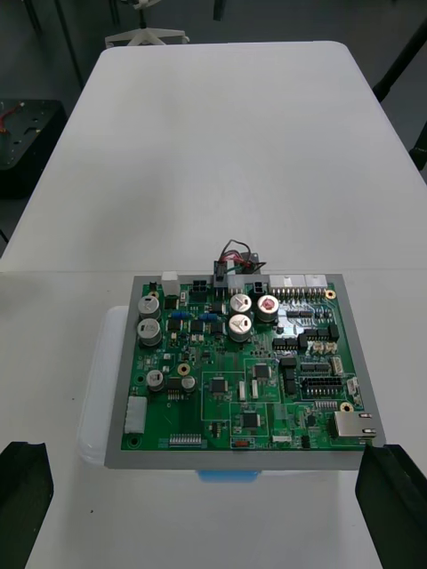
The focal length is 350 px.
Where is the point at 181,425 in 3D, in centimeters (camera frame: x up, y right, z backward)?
(-9.9, -1.9, -24.6)

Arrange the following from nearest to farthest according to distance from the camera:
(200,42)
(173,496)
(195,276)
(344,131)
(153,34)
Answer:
(195,276), (173,496), (344,131), (153,34), (200,42)

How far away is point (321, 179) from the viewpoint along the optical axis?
2.074ft

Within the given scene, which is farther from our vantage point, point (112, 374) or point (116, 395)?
point (112, 374)

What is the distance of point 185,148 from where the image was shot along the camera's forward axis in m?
0.701

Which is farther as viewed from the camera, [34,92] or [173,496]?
[34,92]

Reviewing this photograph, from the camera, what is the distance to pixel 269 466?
230mm

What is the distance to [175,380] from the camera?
0.851ft

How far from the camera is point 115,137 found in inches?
28.86

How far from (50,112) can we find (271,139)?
168.4 centimetres

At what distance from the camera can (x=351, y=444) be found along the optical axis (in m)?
0.236

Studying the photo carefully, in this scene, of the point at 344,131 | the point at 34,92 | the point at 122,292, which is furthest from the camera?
the point at 34,92

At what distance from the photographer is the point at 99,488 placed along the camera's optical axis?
35.0cm

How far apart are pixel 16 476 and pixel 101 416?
0.212 meters

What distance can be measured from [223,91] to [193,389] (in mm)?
804

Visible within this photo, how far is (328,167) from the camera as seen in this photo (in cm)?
65.2

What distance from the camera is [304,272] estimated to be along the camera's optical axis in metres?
0.502

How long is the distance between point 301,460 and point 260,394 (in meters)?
0.051

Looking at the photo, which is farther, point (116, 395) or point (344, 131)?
point (344, 131)

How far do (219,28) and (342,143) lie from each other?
323.6cm

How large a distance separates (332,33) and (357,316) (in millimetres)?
3576

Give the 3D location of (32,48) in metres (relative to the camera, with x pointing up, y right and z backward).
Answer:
(2.000, -1.483, -2.912)

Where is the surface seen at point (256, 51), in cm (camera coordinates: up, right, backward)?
(66.7, 13.6, -98.3)
